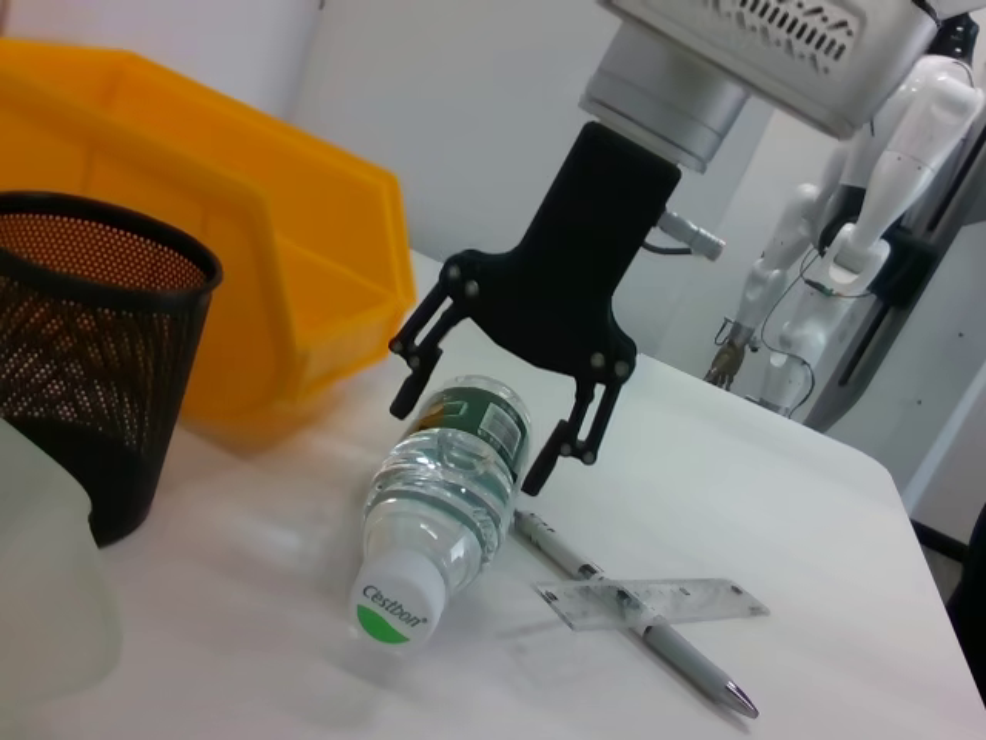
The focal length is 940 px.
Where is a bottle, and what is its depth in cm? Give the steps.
Position in the image: (439, 504)
Opposite edges: (378, 473), (495, 551)
Size in the image = sqrt((495 - 378)^2 + (551 - 473)^2) = 141 px
Physical size: about 5.6 cm
Distance from the camera = focal length * physical size / size in the image = 940 * 5.6 / 141 = 37.3 cm
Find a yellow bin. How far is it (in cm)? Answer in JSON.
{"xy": [302, 219], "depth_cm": 53.1}
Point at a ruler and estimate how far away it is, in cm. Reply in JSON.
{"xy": [587, 605], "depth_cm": 42.5}
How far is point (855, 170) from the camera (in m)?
1.936
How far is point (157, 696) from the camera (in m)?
0.292
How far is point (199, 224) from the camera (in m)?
0.406
